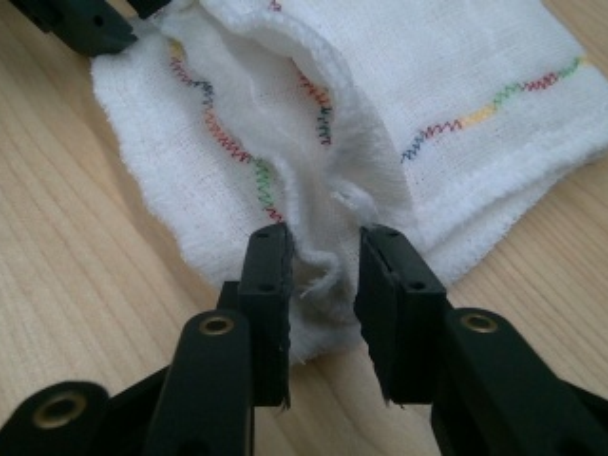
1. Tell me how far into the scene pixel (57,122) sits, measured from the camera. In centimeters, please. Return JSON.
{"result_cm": 13.3}
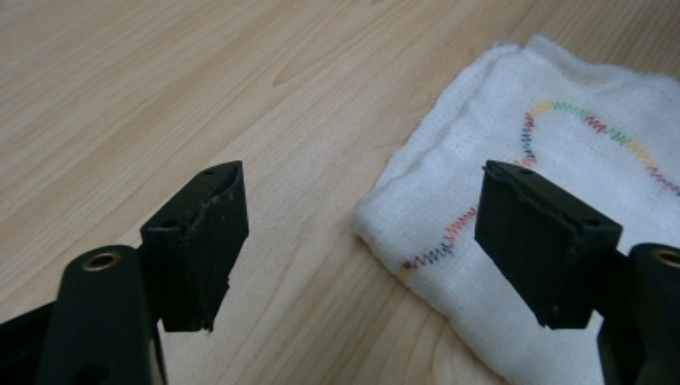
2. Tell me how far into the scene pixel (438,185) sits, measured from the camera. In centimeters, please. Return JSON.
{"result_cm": 13.8}
